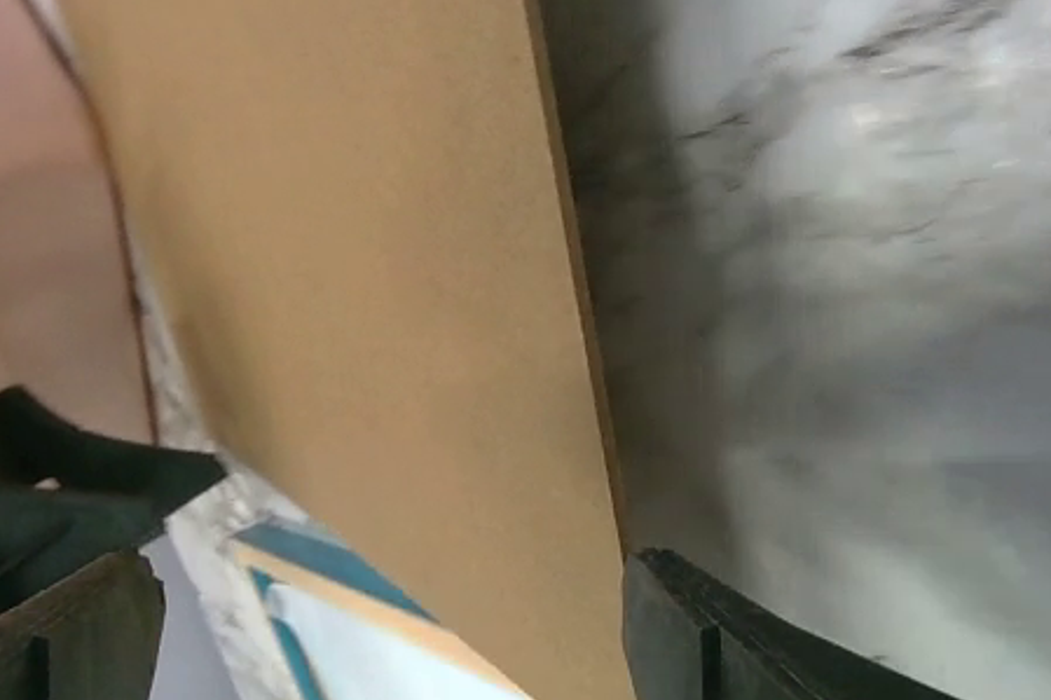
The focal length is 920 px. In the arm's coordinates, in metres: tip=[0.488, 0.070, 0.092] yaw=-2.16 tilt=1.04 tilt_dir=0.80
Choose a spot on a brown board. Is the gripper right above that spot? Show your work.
Brown board: at (314, 66)
Spot straight below the gripper: (610, 466)
Offset right in the image ≈ -0.112 m
Offset up in the image ≈ 0.040 m
Image right, in the arm's axes = (cos(yaw), sin(yaw)) = (cos(-2.16), sin(-2.16)) = (-0.556, -0.831)
Image up, in the arm's axes = (-sin(yaw), cos(yaw)) = (0.831, -0.556)
Move = offset right × image right + offset up × image up = -0.112 × (-0.556, -0.831) + 0.040 × (0.831, -0.556) = (0.096, 0.071) m
Target = tip + move = (0.488, 0.070) + (0.096, 0.071) = (0.584, 0.141) m
Length of the move = √(0.096² + 0.071²) = 0.119 m
Lined up (within 0.02 m)? 0.119 ≥ 0.02, so no
